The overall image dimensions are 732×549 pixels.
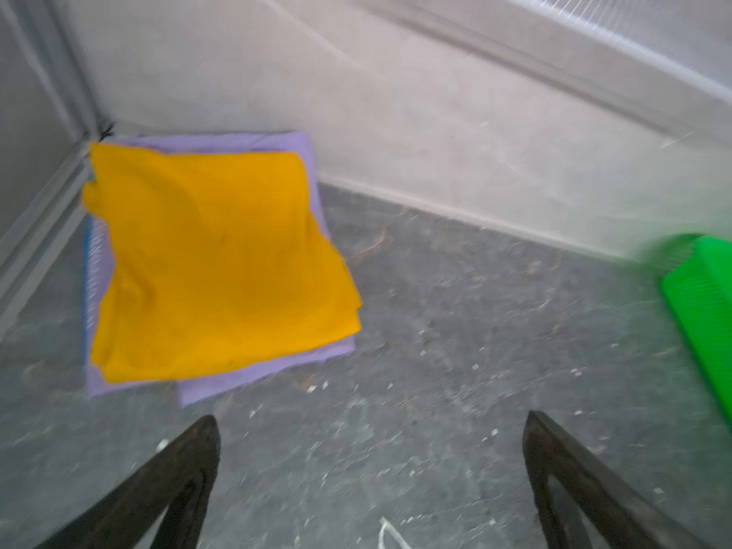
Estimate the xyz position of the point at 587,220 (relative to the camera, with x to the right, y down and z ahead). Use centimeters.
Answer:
(38.7, -8.9, 52.4)

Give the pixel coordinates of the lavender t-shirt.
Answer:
(246,374)

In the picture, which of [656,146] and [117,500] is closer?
[117,500]

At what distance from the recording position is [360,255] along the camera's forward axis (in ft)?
1.364

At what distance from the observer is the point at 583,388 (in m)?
0.419

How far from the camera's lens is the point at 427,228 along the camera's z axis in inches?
18.67

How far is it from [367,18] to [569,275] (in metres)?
0.480

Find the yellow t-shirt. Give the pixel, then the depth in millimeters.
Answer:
[219, 256], 291 millimeters

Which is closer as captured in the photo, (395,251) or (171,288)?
(171,288)

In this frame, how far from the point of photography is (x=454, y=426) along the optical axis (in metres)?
0.346

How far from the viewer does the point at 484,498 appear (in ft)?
1.048

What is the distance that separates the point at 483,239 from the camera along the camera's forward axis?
50.1cm

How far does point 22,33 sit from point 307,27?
0.912 feet

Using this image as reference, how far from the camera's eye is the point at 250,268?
29.7 centimetres

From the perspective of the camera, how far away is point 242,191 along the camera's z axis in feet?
1.073

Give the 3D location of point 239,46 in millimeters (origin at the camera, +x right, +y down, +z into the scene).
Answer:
(-139, -236, 335)

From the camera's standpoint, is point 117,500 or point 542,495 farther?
point 542,495

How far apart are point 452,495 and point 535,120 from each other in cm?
42.0

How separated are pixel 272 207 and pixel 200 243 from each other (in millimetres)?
80
